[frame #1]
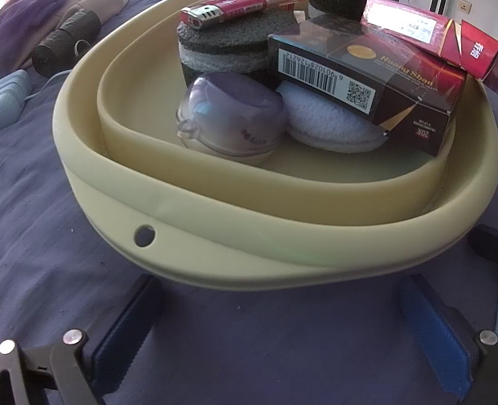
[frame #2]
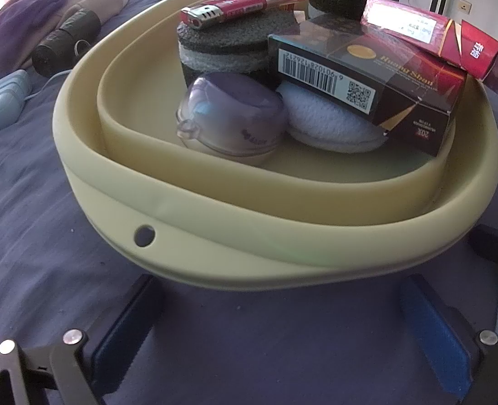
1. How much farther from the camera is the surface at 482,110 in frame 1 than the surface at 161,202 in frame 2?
0.8 inches
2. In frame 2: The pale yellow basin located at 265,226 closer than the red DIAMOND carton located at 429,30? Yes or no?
Yes
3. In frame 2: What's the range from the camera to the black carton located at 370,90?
3.5 inches
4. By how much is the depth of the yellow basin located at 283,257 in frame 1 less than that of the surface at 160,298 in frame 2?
1.4 inches
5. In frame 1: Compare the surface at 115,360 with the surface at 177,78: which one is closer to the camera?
The surface at 115,360
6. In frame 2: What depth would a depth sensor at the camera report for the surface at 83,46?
8.8 inches
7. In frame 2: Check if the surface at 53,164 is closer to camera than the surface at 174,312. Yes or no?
No
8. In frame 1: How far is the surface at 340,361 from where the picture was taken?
3.8 inches
